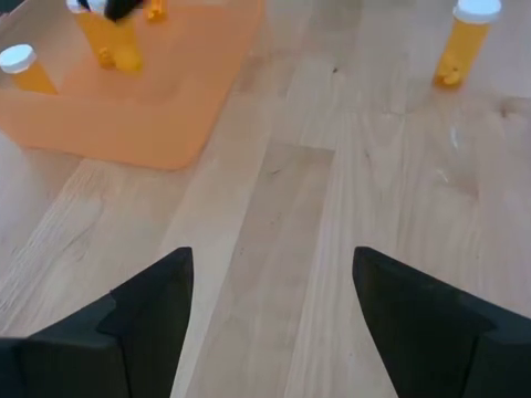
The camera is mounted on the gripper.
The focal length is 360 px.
If the gripper were directly over the orange medicine bottle at (455, 67) but should be over the white cap at (17, 56), which way should it shift to correct the error, right or left?

Left

Looking at a see-through print of this image from behind, is the white cap at (17, 56) to the right or left of the orange medicine bottle at (455, 67)?

Right

